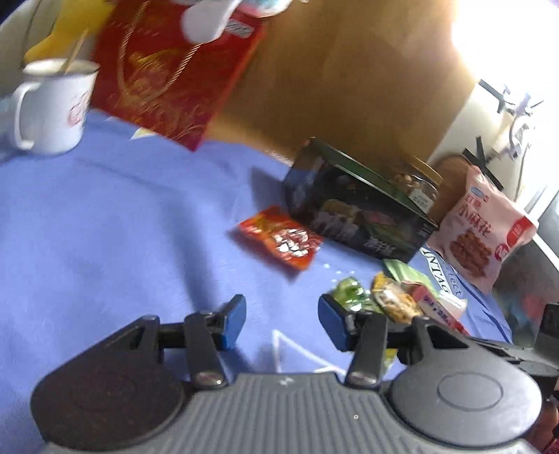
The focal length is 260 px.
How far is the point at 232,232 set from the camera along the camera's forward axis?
0.697 feet

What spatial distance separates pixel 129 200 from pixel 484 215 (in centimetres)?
61.4

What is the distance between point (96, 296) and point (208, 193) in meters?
0.15

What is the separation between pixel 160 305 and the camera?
0.13 metres

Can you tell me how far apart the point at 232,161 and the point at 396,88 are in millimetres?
318

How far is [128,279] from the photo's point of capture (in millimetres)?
132

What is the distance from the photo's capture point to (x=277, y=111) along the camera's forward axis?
401mm

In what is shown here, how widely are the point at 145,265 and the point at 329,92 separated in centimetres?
38.9

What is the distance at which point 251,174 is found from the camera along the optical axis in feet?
1.05

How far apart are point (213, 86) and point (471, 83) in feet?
1.63

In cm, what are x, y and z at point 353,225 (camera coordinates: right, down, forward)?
(7.9, -1.7, 29.8)

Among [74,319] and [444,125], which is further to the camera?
[444,125]

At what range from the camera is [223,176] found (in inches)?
11.04

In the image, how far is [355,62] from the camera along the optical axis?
13.69 inches

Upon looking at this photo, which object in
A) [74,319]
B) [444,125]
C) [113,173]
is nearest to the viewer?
[74,319]

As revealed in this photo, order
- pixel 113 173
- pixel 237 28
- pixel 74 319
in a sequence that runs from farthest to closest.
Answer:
pixel 237 28 > pixel 113 173 > pixel 74 319

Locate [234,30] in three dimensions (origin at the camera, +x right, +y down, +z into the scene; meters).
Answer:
(-0.058, -0.236, 0.218)

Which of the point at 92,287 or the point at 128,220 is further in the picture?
the point at 128,220

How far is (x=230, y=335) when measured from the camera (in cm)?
9.7

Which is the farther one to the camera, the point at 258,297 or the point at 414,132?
the point at 414,132

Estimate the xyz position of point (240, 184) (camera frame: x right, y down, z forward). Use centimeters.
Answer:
(-5.1, -6.1, 28.3)

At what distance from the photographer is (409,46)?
320mm

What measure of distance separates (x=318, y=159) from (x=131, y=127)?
0.23 metres
